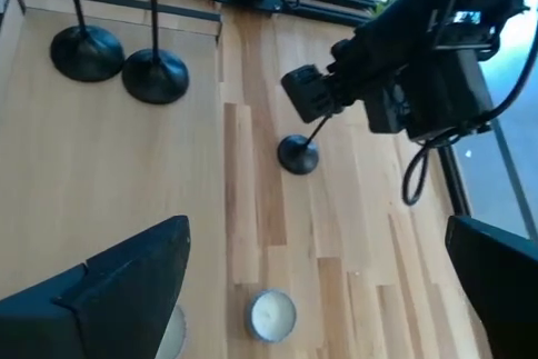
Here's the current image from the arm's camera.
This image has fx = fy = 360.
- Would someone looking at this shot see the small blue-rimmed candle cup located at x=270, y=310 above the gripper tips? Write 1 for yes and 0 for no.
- 0
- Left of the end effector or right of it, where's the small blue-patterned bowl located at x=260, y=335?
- left
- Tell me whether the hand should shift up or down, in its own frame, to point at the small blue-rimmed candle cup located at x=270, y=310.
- down
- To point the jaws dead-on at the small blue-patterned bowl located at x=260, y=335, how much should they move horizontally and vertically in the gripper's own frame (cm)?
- left by 4.8 cm and down by 28.6 cm
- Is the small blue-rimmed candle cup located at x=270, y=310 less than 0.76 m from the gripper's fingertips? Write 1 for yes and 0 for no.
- 1
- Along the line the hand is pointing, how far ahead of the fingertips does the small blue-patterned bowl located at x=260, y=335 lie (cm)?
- about 23.6 cm
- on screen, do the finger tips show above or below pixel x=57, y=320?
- above
